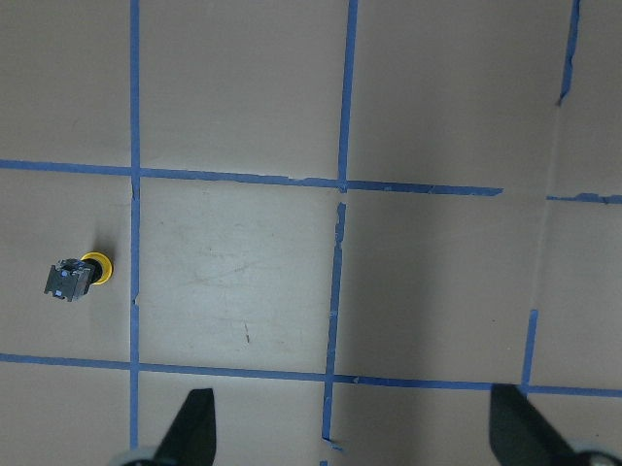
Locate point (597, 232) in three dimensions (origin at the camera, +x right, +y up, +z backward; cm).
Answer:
(33.4, 0.3, -52.9)

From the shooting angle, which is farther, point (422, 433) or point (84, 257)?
point (422, 433)

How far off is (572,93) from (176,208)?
47.2cm

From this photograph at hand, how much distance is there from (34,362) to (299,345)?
331mm

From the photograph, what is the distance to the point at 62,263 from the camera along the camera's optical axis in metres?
0.474

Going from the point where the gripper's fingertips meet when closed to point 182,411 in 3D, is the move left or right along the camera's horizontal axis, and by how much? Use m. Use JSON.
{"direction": "left", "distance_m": 0.050}

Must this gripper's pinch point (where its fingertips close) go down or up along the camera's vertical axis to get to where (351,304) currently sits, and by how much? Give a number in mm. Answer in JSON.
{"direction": "down", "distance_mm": 27}

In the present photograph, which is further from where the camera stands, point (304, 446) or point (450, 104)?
point (304, 446)

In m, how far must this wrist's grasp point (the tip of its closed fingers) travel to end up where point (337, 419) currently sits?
0.442

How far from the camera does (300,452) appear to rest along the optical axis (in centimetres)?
57.2

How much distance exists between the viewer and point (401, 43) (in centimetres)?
50.1

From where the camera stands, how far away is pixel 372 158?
0.519 m

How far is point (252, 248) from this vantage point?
53.6cm

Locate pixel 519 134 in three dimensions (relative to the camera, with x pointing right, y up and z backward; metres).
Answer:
(0.235, 0.115, -0.514)

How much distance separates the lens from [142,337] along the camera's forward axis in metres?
0.553

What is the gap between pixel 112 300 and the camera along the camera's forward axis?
1.794 feet

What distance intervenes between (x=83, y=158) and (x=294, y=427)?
0.414 meters

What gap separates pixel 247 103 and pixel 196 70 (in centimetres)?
6.7

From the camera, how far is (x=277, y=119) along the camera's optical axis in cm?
51.4

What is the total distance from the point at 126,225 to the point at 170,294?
0.097 meters

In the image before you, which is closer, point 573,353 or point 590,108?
point 590,108

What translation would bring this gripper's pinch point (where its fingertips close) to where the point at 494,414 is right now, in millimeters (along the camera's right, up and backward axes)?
(44, 1, 19)

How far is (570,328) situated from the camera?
54.6cm

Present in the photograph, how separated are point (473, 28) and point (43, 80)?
487 mm

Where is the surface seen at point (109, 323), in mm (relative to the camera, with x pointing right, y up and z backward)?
(-250, -109, -551)
